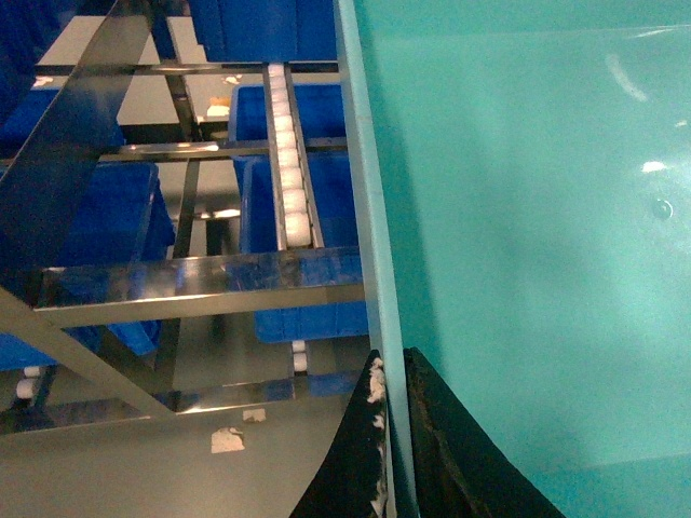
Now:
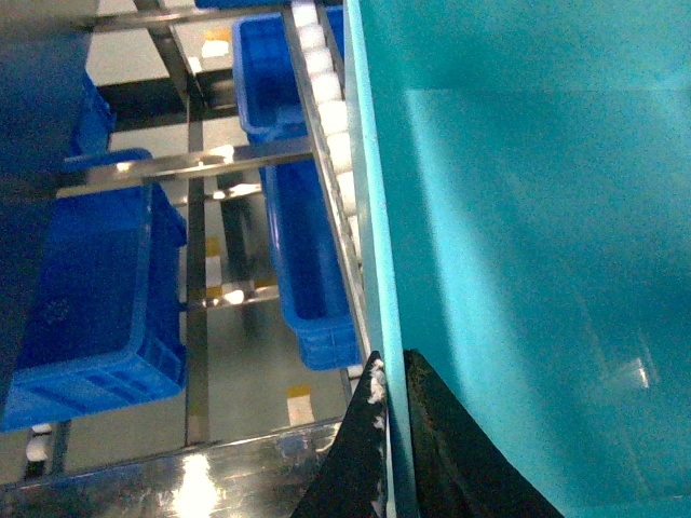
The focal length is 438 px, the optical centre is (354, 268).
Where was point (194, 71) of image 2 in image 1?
[199, 121]
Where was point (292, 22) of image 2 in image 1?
[267, 79]
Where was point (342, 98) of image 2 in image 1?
[290, 116]
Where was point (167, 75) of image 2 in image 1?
[178, 121]
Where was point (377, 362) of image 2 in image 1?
on the gripper
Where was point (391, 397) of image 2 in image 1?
on the gripper
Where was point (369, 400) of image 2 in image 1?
on the gripper
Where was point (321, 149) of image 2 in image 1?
[271, 139]
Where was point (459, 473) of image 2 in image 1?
on the gripper
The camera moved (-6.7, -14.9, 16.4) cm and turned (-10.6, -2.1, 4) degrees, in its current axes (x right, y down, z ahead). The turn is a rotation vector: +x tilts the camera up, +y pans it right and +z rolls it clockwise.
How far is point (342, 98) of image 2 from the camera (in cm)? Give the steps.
Same point in image 1: (290, 116)
Lens distortion: small
Corrected for the turn = (290, 116) rotated by (10.6, 2.1, -4) degrees = (287, 24)
Shift in y = 24 − 98 = -74 px
Pixels from centre = 24 − 268 = -244 px
Depth = (focal length × move down − pixels from centre × move ahead) / shift = (438 × (-14.9) − (-244) × 16.4) / (-74) = (-6526.2 − (-4001.6)) / (-74) = -2524.6 / (-74) = 34.1 cm
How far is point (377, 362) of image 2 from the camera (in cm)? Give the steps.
Same point in image 1: it moves with the camera, so can't triangulate
Depth by eye ≈ 8.8 cm
